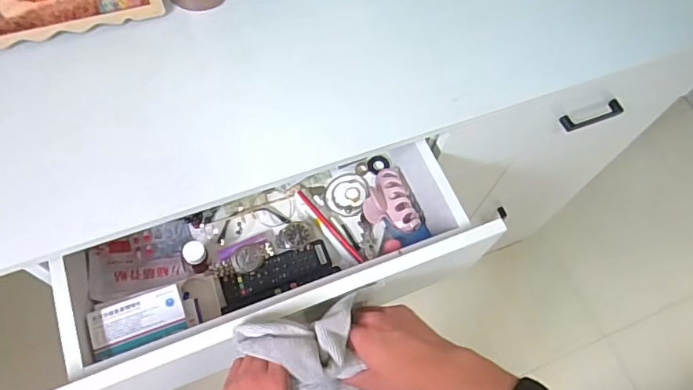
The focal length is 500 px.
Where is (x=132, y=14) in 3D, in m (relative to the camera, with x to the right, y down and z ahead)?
(-0.288, -0.243, 0.673)

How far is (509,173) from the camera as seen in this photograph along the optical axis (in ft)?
4.48

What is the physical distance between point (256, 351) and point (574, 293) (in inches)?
53.26

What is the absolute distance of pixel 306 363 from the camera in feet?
1.55

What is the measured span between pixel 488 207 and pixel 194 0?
0.78m

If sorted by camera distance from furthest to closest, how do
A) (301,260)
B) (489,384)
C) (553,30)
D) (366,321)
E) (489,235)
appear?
(553,30) → (301,260) → (489,235) → (366,321) → (489,384)

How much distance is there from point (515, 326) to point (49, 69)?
1.41m

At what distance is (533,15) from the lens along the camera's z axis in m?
0.79

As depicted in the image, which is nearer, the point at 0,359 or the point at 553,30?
the point at 553,30

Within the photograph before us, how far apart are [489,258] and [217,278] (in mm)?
1086

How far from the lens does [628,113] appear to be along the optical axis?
1.05m

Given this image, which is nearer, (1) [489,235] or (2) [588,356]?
(1) [489,235]

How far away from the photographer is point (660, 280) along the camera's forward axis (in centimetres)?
160.4

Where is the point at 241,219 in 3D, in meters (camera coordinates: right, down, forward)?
(-0.155, 0.036, 0.739)

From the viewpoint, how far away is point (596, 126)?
1128 millimetres

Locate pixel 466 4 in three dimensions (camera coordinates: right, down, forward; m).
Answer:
(0.186, -0.296, 0.779)

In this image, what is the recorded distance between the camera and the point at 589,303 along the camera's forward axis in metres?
1.56

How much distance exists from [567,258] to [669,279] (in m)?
0.34

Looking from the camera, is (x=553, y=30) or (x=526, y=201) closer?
(x=553, y=30)

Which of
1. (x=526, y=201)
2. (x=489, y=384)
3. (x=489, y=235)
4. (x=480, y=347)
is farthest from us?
(x=480, y=347)

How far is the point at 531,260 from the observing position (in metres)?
1.56

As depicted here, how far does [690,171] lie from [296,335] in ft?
6.24

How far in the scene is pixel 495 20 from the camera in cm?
78.4
